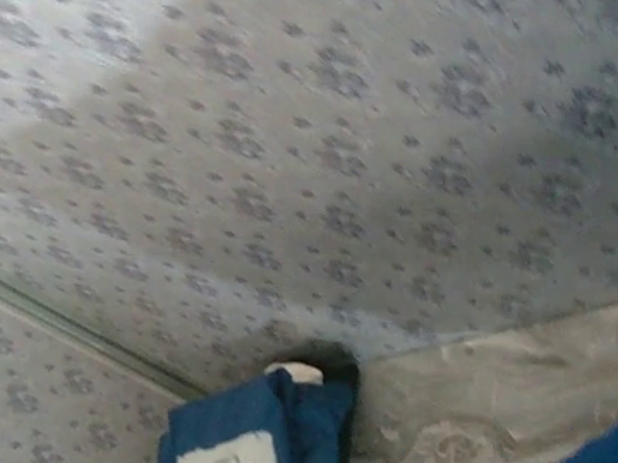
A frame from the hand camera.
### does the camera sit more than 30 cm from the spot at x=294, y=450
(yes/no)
Yes.

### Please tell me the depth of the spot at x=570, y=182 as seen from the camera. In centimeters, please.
The spot at x=570, y=182 sits about 54.1 cm away.

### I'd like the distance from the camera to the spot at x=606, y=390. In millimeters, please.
Its depth is about 608 mm.

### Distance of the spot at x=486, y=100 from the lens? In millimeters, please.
Roughly 493 mm from the viewpoint.

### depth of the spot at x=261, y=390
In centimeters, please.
Estimated at 72.0 cm.

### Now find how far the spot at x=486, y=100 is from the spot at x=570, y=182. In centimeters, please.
Looks like 10.6 cm.

